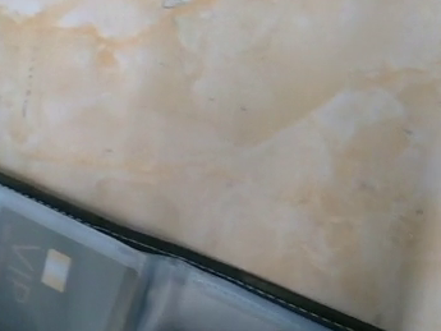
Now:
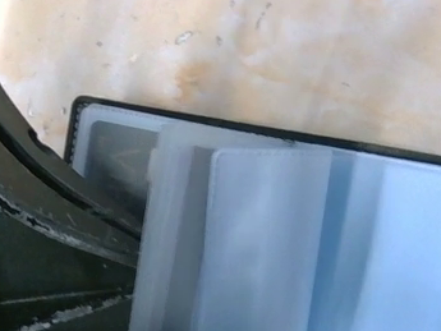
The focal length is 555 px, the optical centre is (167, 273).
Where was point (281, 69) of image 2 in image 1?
[52, 149]
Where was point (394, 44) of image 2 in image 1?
[139, 103]
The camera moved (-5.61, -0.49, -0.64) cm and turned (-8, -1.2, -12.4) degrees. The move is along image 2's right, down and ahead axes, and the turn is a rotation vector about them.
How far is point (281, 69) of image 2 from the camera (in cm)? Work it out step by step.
Match in image 1: (52, 149)
Lens distortion: small
Without the rotation = (52, 149) rotated by (8, 1.2, 12.4) degrees = (98, 44)
Shift in x = 98 − 281 = -183 px
Pixels from centre = 98 − 167 = -69 px
Depth = (focal length × move right − pixels from centre × move ahead) ÷ shift = (555 × (-5.61) − (-69) × (-0.64)) ÷ (-183) = (-3113.55 − 44.16) ÷ (-183) = -3157.71 ÷ (-183) = 17.3 cm
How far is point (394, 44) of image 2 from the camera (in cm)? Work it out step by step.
Match in image 1: (139, 103)
Lens distortion: small
Without the rotation = (139, 103) rotated by (8, 1.2, 12.4) degrees = (197, 14)
Shift in x = 197 − 394 = -197 px
Pixels from centre = 197 − 167 = 30 px
Depth = (focal length × move right − pixels from centre × move ahead) ÷ shift = (555 × (-5.61) − 30 × (-0.64)) ÷ (-197) = (-3113.55 − (-19.2)) ÷ (-197) = -3094.35 ÷ (-197) = 15.7 cm
